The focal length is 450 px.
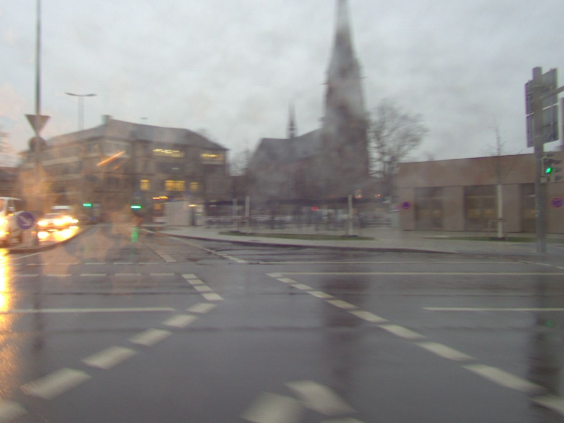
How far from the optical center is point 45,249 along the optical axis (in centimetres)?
1388

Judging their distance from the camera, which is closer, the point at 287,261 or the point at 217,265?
the point at 217,265

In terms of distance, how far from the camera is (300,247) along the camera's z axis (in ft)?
57.9

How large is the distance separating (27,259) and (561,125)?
1721cm

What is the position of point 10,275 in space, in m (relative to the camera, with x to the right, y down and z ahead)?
(-8.52, 1.99, 13.26)

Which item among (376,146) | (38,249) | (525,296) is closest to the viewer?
(38,249)

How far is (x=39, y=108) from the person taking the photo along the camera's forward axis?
14.8 metres

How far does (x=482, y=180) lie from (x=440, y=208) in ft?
9.94

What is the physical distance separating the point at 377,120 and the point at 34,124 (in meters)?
72.9

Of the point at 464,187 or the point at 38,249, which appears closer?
the point at 38,249

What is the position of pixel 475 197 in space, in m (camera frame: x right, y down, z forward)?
(11.95, -0.92, 30.31)

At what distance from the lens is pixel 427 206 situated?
3188 cm

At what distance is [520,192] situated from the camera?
28.8 metres

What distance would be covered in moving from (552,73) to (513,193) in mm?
13722

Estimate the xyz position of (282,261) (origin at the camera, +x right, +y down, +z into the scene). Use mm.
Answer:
(-43, 1218, 11546)

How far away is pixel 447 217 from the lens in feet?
101

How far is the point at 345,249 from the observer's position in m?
16.9

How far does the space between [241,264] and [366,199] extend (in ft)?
93.4

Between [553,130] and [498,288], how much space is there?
15.1m

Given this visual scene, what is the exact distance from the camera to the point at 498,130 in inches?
895

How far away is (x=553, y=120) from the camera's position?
16.5 meters

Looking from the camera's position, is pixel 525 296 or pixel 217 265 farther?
pixel 525 296

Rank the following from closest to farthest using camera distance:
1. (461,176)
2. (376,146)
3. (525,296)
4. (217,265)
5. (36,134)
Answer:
(217,265)
(36,134)
(525,296)
(461,176)
(376,146)
